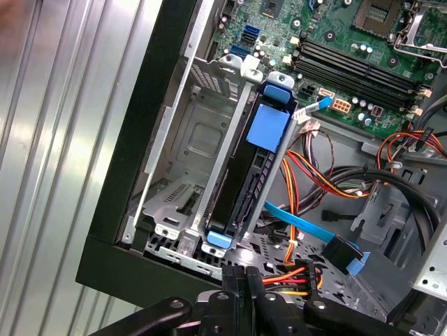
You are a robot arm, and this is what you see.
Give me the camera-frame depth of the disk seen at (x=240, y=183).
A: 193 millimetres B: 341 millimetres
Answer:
A
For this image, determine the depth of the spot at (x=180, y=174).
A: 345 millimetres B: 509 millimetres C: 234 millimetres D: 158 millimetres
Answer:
A
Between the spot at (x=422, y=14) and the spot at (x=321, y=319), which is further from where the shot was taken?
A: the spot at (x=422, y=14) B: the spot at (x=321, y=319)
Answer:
A
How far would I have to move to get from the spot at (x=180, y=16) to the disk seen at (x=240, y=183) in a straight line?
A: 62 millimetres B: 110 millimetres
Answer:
B
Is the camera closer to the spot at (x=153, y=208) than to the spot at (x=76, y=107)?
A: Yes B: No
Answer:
A
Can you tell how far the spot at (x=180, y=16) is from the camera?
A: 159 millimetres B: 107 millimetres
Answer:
A
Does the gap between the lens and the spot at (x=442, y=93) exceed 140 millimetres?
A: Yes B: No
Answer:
A
